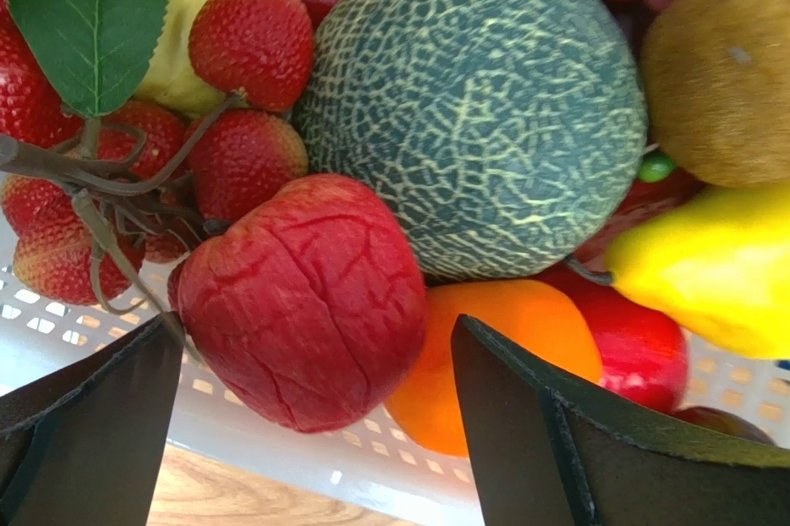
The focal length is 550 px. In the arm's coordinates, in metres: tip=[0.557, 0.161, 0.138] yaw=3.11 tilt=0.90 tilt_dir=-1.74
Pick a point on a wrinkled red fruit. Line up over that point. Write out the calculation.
Wrinkled red fruit: at (305, 301)
Where the gripper would land: (317, 331)
Gap right in the image ~ -0.007 m
Gap up in the image ~ 0.010 m
Image right, in the arm's axes = (cos(yaw), sin(yaw)) = (cos(3.11), sin(3.11)) = (-1.000, 0.032)
Image up, in the arm's axes = (-sin(yaw), cos(yaw)) = (-0.032, -1.000)
Move = gap right * image right + gap up * image up = -0.007 * (-1.000, 0.032) + 0.010 * (-0.032, -1.000) = (0.007, -0.010) m
Target = tip + move = (0.557, 0.161) + (0.007, -0.010) = (0.564, 0.151) m
Length of the move = sqrt(0.007**2 + (-0.010)**2) = 0.012 m
Already lined up (within 0.02 m)? 0.012 < 0.02, so yes
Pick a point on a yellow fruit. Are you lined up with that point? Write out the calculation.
Yellow fruit: at (750, 257)
Where the gripper would land: (317, 331)
Gap right in the image ~ 0.140 m
Gap up in the image ~ 0.022 m
Image right, in the arm's axes = (cos(yaw), sin(yaw)) = (cos(3.11), sin(3.11)) = (-1.000, 0.032)
Image up, in the arm's axes = (-sin(yaw), cos(yaw)) = (-0.032, -1.000)
Move = gap right * image right + gap up * image up = 0.140 * (-1.000, 0.032) + 0.022 * (-0.032, -1.000) = (-0.141, -0.018) m
Target = tip + move = (0.557, 0.161) + (-0.141, -0.018) = (0.416, 0.143) m
Length of the move = sqrt((-0.141)**2 + (-0.018)**2) = 0.142 m
Lined up (within 0.02 m)? 0.142 >= 0.02, so no
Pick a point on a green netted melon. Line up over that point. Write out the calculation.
Green netted melon: at (470, 104)
Where the gripper would land: (317, 331)
Gap right in the image ~ 0.039 m
Gap up in the image ~ 0.062 m
Image right, in the arm's axes = (cos(yaw), sin(yaw)) = (cos(3.11), sin(3.11)) = (-1.000, 0.032)
Image up, in the arm's axes = (-sin(yaw), cos(yaw)) = (-0.032, -1.000)
Move = gap right * image right + gap up * image up = 0.039 * (-1.000, 0.032) + 0.062 * (-0.032, -1.000) = (-0.041, -0.061) m
Target = tip + move = (0.557, 0.161) + (-0.041, -0.061) = (0.516, 0.100) m
Length of the move = sqrt((-0.041)**2 + (-0.061)**2) = 0.073 m
Already lined up (within 0.02 m)? 0.073 >= 0.02, so no
